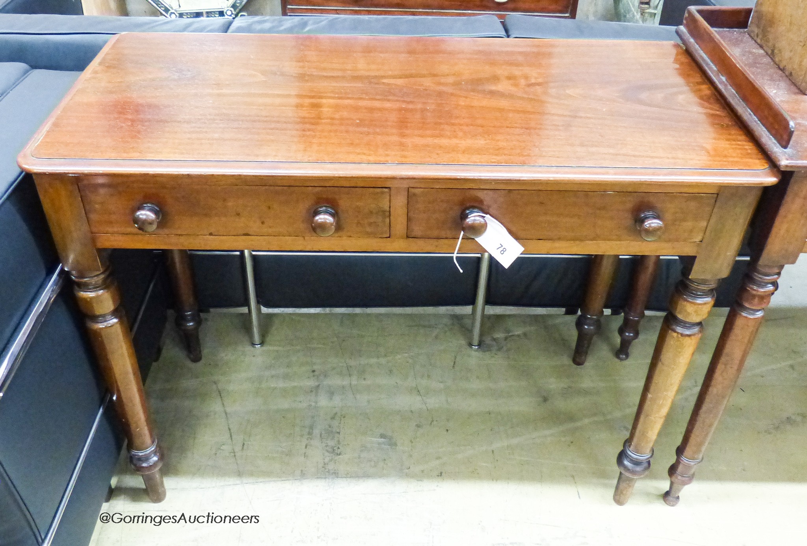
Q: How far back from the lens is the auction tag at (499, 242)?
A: The camera is 148.9 cm from the auction tag at (499, 242).
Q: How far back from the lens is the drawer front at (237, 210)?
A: The camera is 148.1 cm from the drawer front at (237, 210).
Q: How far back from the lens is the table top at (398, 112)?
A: The camera is 156.0 cm from the table top at (398, 112).
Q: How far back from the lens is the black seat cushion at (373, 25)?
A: The camera is 203.8 cm from the black seat cushion at (373, 25).
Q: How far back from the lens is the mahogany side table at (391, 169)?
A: The camera is 143.2 cm from the mahogany side table at (391, 169).
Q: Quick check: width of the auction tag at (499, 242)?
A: I'd estimate 4.1 cm.
